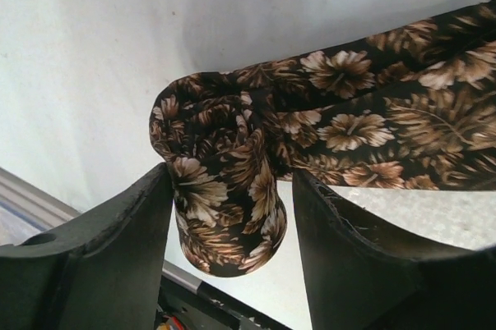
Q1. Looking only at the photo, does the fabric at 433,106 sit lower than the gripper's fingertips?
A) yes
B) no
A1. B

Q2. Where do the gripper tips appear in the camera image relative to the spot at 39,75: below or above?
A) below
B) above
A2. A

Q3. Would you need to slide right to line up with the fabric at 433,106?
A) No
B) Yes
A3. B

